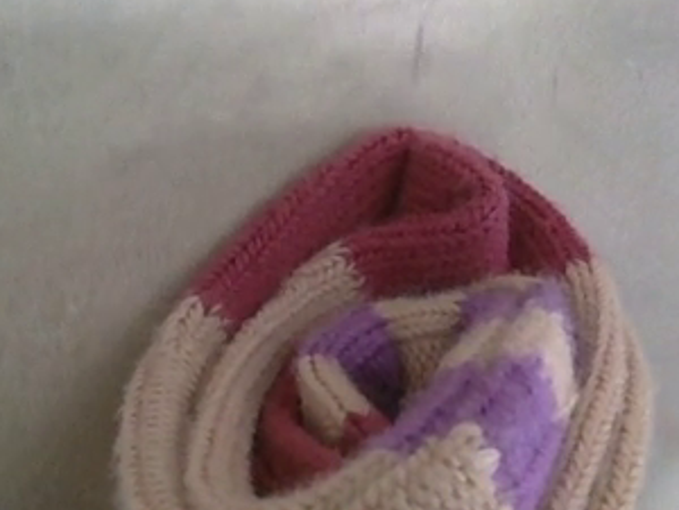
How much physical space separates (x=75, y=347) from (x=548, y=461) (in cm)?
4.5

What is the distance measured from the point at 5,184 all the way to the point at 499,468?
4.7 cm

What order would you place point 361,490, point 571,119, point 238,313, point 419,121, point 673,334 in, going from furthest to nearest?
point 673,334
point 571,119
point 419,121
point 238,313
point 361,490

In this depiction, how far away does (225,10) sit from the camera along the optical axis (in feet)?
0.287

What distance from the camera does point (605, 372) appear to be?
8.0 cm

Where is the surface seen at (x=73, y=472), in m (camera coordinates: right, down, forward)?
(-0.026, 0.021, 0.086)

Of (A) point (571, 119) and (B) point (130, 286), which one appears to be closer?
(B) point (130, 286)

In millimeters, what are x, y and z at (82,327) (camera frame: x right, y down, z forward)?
(-24, 7, 83)

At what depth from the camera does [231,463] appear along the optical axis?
77 mm

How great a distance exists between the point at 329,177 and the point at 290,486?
0.115 ft

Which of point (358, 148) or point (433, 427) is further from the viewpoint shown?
point (358, 148)

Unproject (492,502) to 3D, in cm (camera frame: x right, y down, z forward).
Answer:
(1.2, 1.9, 6.6)

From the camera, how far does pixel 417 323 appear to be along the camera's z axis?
87mm

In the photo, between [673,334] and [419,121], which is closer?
[419,121]

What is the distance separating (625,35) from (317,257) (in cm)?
7.4

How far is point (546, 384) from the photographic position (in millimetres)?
74

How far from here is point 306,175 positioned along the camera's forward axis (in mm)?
99

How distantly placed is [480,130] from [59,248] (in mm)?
62

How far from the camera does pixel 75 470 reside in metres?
0.086

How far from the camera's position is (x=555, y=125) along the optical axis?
0.434ft

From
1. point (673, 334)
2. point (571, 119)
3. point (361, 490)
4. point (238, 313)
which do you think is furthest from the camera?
point (673, 334)

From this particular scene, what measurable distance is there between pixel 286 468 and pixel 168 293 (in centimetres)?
2.2

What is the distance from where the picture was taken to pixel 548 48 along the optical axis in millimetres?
127
